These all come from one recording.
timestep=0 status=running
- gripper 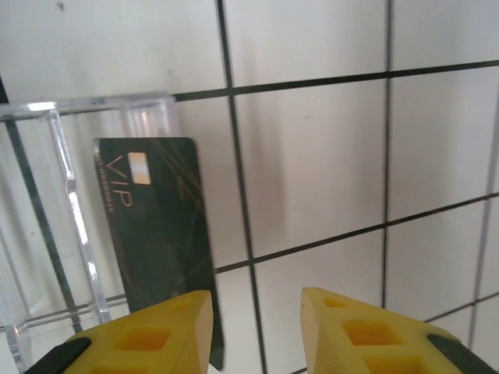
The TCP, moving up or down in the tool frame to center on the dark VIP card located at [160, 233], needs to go 1 centimetre up.
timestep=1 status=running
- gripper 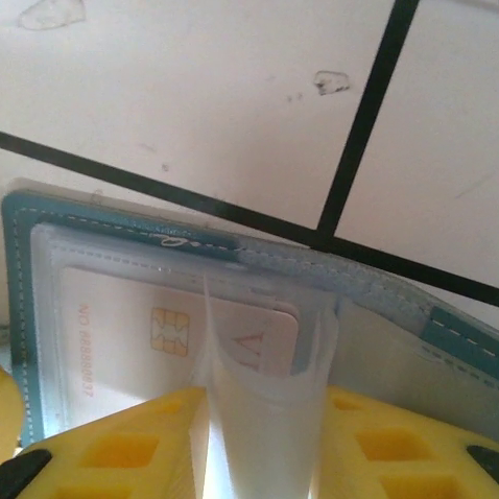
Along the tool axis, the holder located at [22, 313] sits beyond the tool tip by 2 centimetres.
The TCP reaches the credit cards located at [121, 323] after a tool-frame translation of 3 centimetres to the left, 1 centimetre up and 1 centimetre forward.
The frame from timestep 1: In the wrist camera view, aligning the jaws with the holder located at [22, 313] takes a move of 6 centimetres to the left and 1 centimetre up.
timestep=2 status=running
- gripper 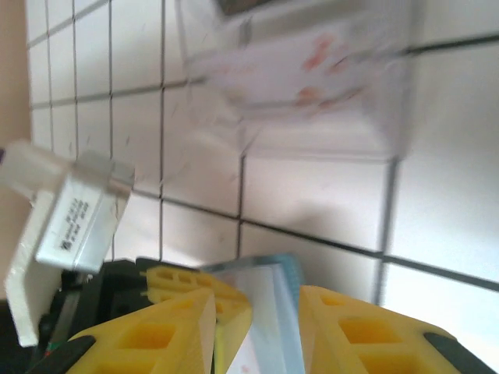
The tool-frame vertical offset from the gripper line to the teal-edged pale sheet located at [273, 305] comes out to 7 centimetres down.
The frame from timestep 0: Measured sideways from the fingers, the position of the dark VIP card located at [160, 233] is 3 centimetres to the left.
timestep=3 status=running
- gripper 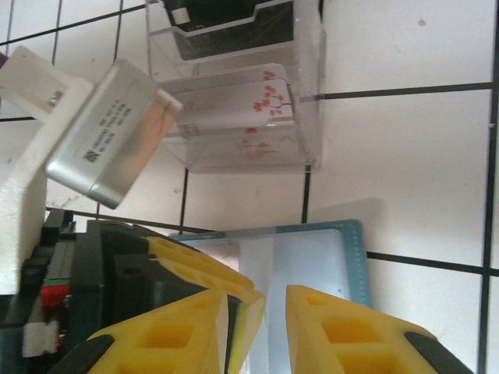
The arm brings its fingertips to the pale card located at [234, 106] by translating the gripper 1 centimetre to the left, 3 centimetres up and 13 centimetres forward.
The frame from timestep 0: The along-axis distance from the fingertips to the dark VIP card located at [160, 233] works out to 2 centimetres.
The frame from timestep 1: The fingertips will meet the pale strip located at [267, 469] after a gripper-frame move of 0 centimetres to the right, 2 centimetres down and 0 centimetres back.
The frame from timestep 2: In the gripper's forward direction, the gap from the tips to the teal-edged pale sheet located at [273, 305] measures 6 centimetres.
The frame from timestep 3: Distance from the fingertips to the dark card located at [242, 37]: 16 centimetres.
